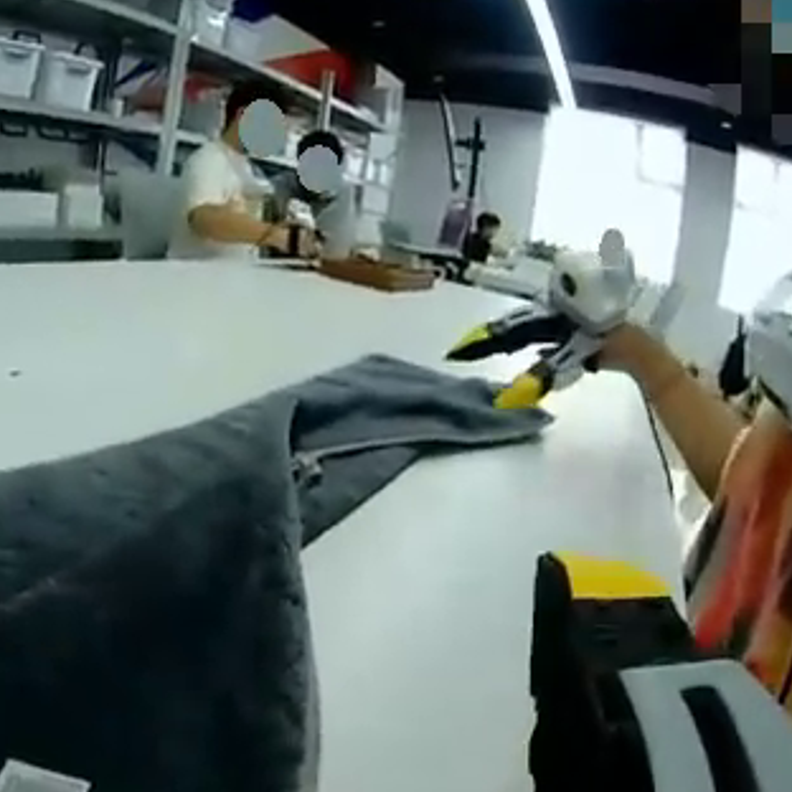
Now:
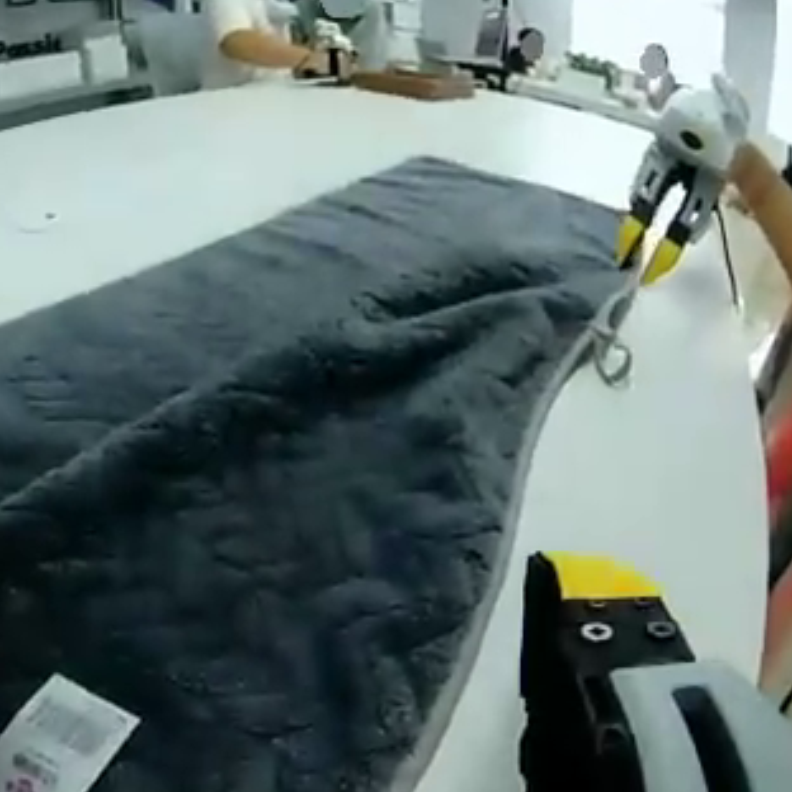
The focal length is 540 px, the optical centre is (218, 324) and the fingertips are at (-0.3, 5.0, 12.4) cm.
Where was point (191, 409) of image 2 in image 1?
[132, 571]
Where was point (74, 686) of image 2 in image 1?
[30, 766]
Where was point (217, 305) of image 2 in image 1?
[167, 494]
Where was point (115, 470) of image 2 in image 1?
[58, 609]
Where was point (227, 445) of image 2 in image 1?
[162, 599]
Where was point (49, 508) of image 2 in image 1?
out of view
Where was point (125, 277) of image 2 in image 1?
[84, 454]
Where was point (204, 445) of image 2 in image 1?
[142, 596]
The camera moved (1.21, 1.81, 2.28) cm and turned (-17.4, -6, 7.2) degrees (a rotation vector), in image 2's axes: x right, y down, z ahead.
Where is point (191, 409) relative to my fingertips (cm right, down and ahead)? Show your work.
In image 1: (132, 571)
Lens distortion: too large to triangulate
Estimated depth ≈ 21.3 cm
Right of the camera = (x − centre x) × depth / focal length = (191 − 218) × 21.3 / 540 = -1.1 cm
Down from the camera = (y − centre y) × depth / focal length = (409 − 324) × 21.3 / 540 = 3.4 cm
From the fingertips = (right, down, depth) − fingertips = (-1.1, 3.4, 21.3) − (-0.3, 5.0, 12.4) = (-0.8, -1.6, 8.9) cm
Between the fingers? no
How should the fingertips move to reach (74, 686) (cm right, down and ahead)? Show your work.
In image 1: (30, 766)
Lens distortion: too large to triangulate
Estimated depth ≈ 13.2 cm
Right of the camera ≈ -4.4 cm
Down from the camera ≈ 11.0 cm
From the fingertips = (right, down, depth) − fingertips = (-4.4, 11.0, 13.2) − (-0.3, 5.0, 12.4) = (-4.1, 6.0, 0.8) cm
Between the fingers? no
